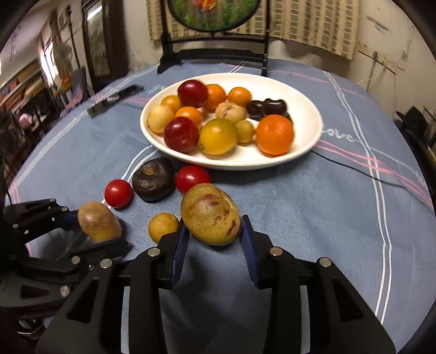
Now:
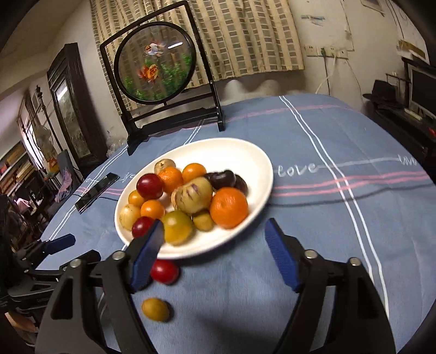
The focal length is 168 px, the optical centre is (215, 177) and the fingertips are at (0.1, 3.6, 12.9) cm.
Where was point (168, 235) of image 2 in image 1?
[208, 143]
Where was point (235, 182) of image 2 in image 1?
[286, 116]
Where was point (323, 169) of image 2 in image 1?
[358, 143]
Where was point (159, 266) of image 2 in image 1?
[190, 173]
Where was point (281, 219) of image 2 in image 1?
[320, 167]
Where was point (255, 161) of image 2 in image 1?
[303, 110]
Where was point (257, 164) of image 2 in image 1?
[305, 112]
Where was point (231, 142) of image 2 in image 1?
[278, 85]
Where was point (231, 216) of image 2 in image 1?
[278, 143]
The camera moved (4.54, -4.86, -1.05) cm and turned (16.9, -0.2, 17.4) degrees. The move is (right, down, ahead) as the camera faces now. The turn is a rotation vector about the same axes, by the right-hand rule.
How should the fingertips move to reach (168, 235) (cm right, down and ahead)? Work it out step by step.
Same point in image 1: (208, 143)
Lens distortion: too large to triangulate
Depth by eye ≈ 17.7 cm
Right of the camera ≈ -5.4 cm
Down from the camera ≈ 6.6 cm
Offset = (right, down, depth) - fingertips = (-5.4, 6.6, 17.7) - (0.1, 3.6, 12.9) = (-5.5, 3.0, 4.8) cm
Between the fingers? no
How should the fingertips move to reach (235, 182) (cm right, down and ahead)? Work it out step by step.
Same point in image 1: (286, 116)
Lens distortion: too large to triangulate
Depth by eye ≈ 20.7 cm
Right of the camera = (x - centre x) · depth / focal length = (235 - 215) · 20.7 / 168 = 2.5 cm
Down from the camera = (y - centre y) · depth / focal length = (182 - 177) · 20.7 / 168 = 0.6 cm
Offset = (right, down, depth) - fingertips = (2.5, 0.6, 20.7) - (0.1, 3.6, 12.9) = (2.4, -3.0, 7.8) cm
Between the fingers? no
